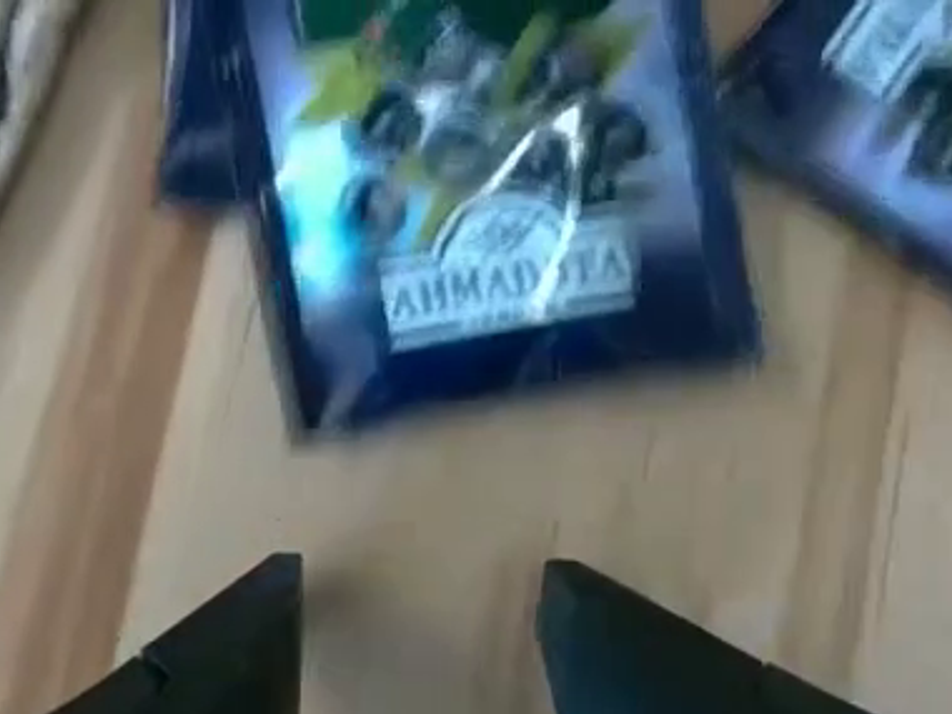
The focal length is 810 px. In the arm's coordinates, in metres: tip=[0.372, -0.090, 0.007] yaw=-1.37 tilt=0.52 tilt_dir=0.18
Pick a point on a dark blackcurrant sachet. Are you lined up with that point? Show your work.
Dark blackcurrant sachet: at (502, 254)
Spot straight below the gripper: (441, 600)
Error right in the image ≈ 0.008 m
Error up in the image ≈ 0.045 m
Image right, in the arm's axes = (cos(yaw), sin(yaw)) = (cos(-1.37), sin(-1.37)) = (0.199, -0.980)
Image up, in the arm's axes = (-sin(yaw), cos(yaw)) = (0.980, 0.199)
Move = error right × image right + error up × image up = 0.008 × (0.199, -0.980) + 0.045 × (0.980, 0.199) = (0.046, 0.001) m
Target = tip + move = (0.372, -0.090) + (0.046, 0.001) = (0.418, -0.089) m
Length of the move = √(0.046² + 0.001²) = 0.046 m
Lined up (within 0.02 m)? 0.046 ≥ 0.02, so no
